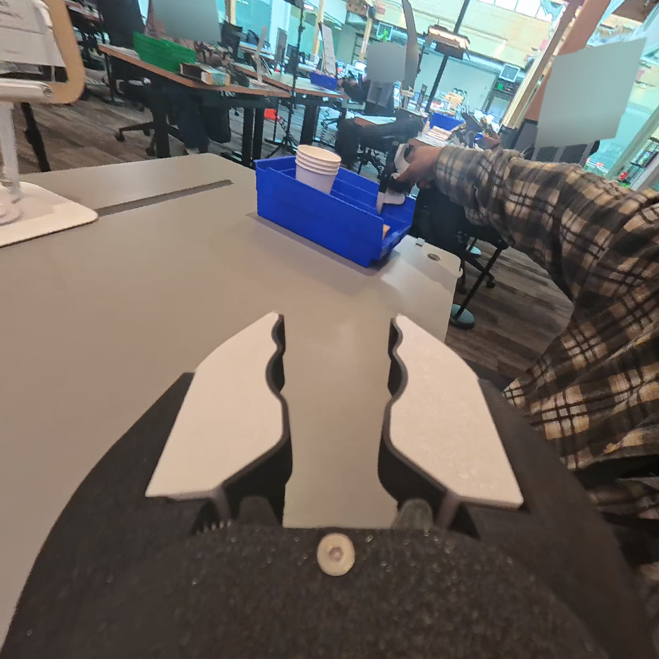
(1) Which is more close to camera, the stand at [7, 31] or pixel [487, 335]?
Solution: The stand at [7, 31] is in front.
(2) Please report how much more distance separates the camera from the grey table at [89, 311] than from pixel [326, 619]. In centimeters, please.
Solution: The grey table at [89, 311] is 31.9 centimetres farther back.
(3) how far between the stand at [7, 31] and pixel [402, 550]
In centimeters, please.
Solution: Just about 62.1 centimetres.
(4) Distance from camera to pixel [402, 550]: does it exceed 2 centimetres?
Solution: Yes
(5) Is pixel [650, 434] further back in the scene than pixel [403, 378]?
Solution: Yes
